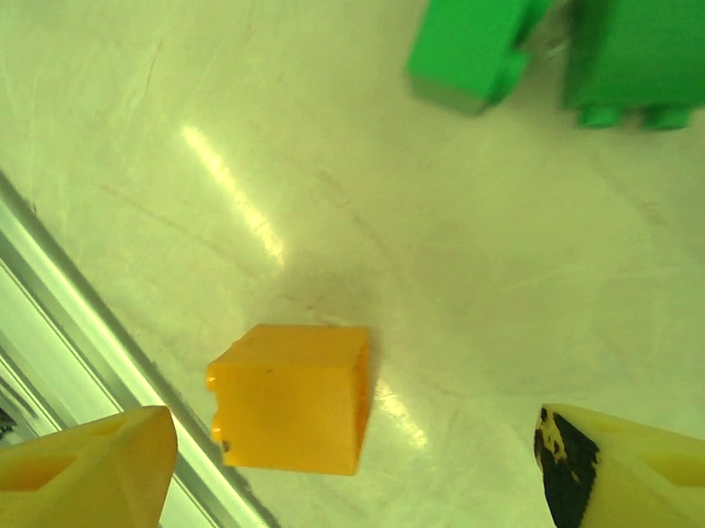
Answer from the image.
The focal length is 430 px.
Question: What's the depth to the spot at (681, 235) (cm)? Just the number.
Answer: 11.8

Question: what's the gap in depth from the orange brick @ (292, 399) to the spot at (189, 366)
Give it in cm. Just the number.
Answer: 4.1

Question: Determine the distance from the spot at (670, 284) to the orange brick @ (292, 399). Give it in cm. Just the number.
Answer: 11.0

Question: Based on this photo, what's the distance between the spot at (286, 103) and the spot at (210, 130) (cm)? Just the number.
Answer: 2.6

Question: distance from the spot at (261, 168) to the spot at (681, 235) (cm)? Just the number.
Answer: 12.2

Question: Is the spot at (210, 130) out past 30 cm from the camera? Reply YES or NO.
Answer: NO

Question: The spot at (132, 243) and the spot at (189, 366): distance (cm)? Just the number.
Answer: 4.8

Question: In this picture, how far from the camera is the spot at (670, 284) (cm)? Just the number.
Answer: 12.1

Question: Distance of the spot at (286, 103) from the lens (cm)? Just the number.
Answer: 13.0

